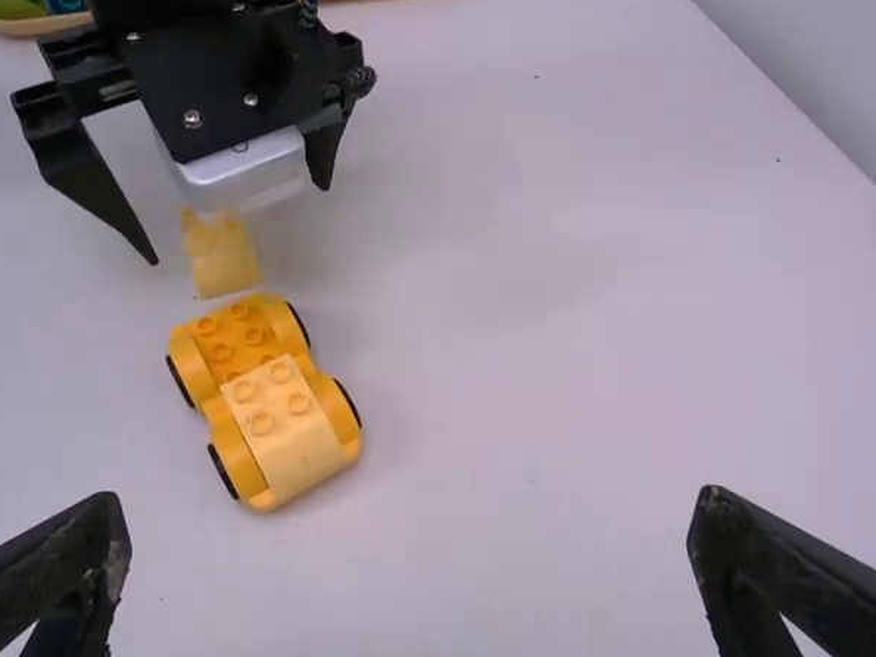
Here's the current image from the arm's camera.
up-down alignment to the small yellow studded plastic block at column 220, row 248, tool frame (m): down by 0.026
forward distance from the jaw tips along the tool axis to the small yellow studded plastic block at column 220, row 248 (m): 0.205
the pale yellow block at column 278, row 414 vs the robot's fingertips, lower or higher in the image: higher
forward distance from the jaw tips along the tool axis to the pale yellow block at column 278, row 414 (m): 0.117
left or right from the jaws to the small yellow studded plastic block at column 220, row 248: left
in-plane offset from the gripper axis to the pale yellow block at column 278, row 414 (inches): left by 2.0, down by 2.5
